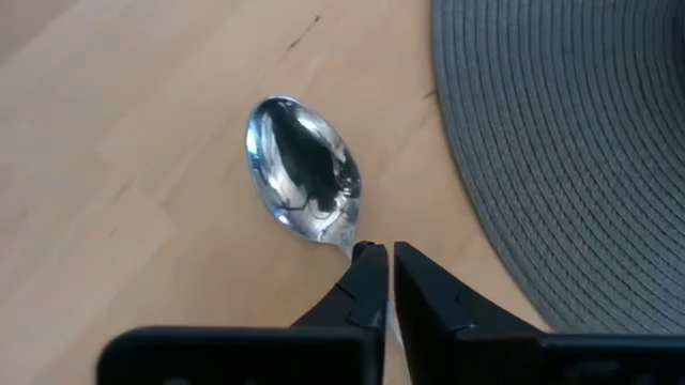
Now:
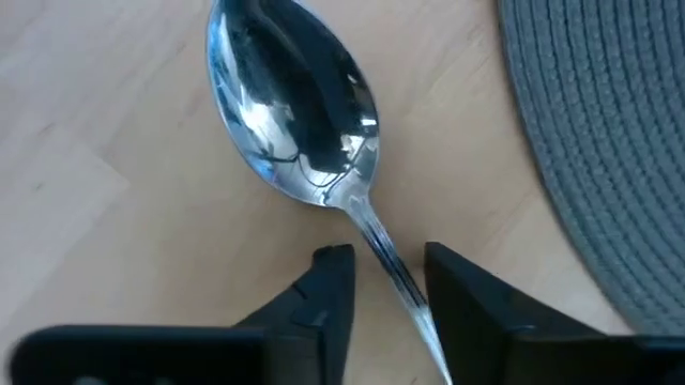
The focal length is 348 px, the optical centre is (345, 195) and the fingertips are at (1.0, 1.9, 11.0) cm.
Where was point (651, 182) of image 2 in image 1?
[560, 223]
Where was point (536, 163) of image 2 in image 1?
[475, 208]
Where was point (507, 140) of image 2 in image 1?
[453, 193]
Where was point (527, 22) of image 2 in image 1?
[461, 114]
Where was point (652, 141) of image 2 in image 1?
[557, 194]
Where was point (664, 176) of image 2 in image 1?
[569, 219]
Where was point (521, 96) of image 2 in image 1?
[461, 164]
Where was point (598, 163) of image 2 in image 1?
[520, 209]
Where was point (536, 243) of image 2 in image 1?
[477, 267]
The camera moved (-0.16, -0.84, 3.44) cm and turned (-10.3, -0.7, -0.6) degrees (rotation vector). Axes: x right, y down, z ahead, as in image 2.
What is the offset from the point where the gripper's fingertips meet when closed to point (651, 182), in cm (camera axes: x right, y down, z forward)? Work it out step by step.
Match in image 1: (560, 223)
Lens distortion: small
With the camera's turn undone = (560, 223) rotated by (10.3, 0.7, 0.6) degrees = (566, 163)
Shift in x = 566 - 651 = -85 px
Pixels from centre = 566 - 345 = 221 px
Depth = (focal length * move right - pixels from centre * move ahead) / shift = (348 * (-0.16) - 221 * 3.44) / (-85) = (-55.68 - 760.24) / (-85) = -815.92 / (-85) = 9.6 cm
Right of the camera: about 8.6 cm
Down from the camera: about -0.4 cm
From the fingertips = (right, down, depth) - fingertips = (8.6, -0.4, 9.6) - (1.0, 1.9, 11.0) = (7.6, -2.3, -1.4) cm
Between the fingers? no
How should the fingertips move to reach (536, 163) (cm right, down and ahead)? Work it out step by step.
Match in image 1: (475, 208)
Lens distortion: small
With the camera's turn undone = (475, 208) rotated by (10.3, 0.7, 0.6) degrees = (481, 146)
Shift in x = 481 - 536 = -55 px
Pixels from centre = 481 - 345 = 136 px
Depth = (focal length * move right - pixels from centre * move ahead) / shift = (348 * (-0.16) - 136 * 3.44) / (-55) = (-55.68 - 467.84) / (-55) = -523.52 / (-55) = 9.5 cm
Right of the camera = (x - centre x) * depth / focal length = (536 - 345) * 9.5 / 348 = 5.2 cm
Down from the camera = (y - centre y) * depth / focal length = (163 - 195) * 9.5 / 348 = -0.9 cm
From the fingertips = (right, down, depth) - fingertips = (5.2, -0.9, 9.5) - (1.0, 1.9, 11.0) = (4.2, -2.8, -1.5) cm
Between the fingers? no
